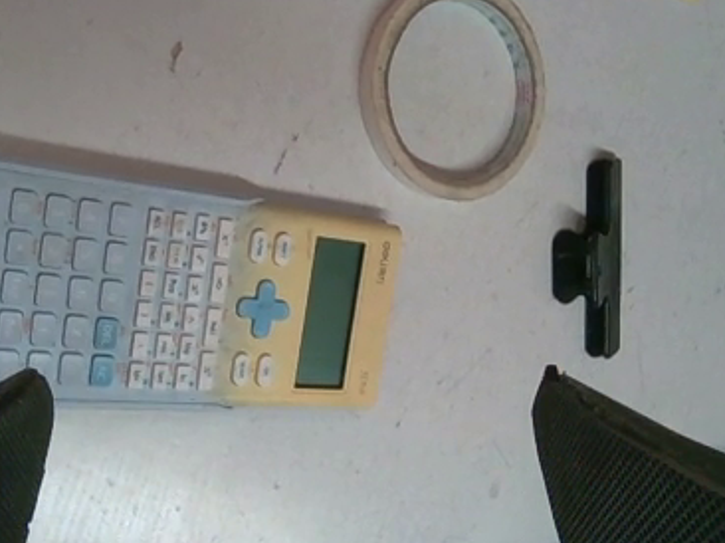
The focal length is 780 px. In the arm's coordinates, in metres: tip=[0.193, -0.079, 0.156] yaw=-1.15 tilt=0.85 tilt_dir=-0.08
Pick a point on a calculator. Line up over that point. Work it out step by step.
Calculator: pixel (143, 294)
Where the gripper would land: (107, 295)
Gap right in the picture ≈ 0.013 m
Gap up in the picture ≈ -0.001 m
Picture right, in the arm's axes = (cos(yaw), sin(yaw)) = (cos(-1.15), sin(-1.15)) = (0.408, -0.913)
Picture up, in the arm's axes = (-sin(yaw), cos(yaw)) = (0.913, 0.408)
Move = gap right × picture right + gap up × picture up = 0.013 × (0.408, -0.913) + (-0.001) × (0.913, 0.408) = (0.004, -0.012) m
Goal = tip + move = (0.193, -0.079) + (0.004, -0.012) = (0.197, -0.091) m
Length of the move = √(0.004² + (-0.012)²) = 0.013 m
Lined up to begin with (within 0.02 m)? 0.013 < 0.02, so yes
